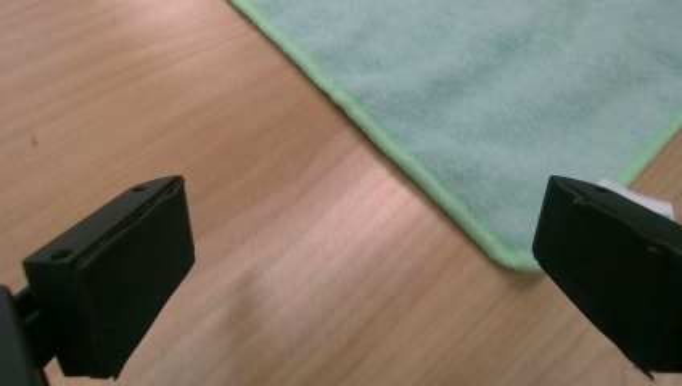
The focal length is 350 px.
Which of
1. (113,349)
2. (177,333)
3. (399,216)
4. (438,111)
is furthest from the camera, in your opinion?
(438,111)

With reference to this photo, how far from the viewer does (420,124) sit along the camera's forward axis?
0.157 meters

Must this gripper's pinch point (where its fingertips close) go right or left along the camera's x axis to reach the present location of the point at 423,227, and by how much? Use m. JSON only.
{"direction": "right", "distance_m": 0.022}

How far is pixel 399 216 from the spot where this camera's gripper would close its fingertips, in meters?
0.028

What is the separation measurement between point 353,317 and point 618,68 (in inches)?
7.21

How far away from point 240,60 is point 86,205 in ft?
0.311

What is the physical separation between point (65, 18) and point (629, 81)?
29.4 centimetres

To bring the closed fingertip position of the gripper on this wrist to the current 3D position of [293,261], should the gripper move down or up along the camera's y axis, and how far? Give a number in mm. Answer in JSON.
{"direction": "down", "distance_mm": 19}

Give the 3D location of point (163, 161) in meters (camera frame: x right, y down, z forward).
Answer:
(-0.074, -0.013, 0.146)

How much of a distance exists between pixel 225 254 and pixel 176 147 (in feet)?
0.181

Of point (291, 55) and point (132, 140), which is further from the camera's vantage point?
point (291, 55)

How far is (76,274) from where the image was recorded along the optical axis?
5.3 centimetres

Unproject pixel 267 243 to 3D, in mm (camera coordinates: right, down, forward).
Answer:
(-27, 19, 131)

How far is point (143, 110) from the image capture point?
0.158m

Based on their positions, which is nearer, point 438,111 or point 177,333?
point 177,333

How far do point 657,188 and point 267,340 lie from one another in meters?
0.167

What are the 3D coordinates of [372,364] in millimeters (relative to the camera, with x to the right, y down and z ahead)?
(11, 56, 113)

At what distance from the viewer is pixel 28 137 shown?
15.0cm

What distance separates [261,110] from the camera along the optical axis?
0.159 meters

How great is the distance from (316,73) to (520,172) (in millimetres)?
104

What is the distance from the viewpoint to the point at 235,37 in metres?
0.181

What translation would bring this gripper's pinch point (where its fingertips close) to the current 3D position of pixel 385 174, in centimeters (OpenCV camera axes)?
(0.8, -1.4, 3.3)

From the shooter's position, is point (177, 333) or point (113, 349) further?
point (177, 333)

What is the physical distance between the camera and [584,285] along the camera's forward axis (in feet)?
0.241

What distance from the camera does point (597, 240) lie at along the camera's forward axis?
70mm

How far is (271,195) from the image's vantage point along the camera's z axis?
5.51 inches

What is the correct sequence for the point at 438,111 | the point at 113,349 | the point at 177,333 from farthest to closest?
the point at 438,111 > the point at 177,333 > the point at 113,349
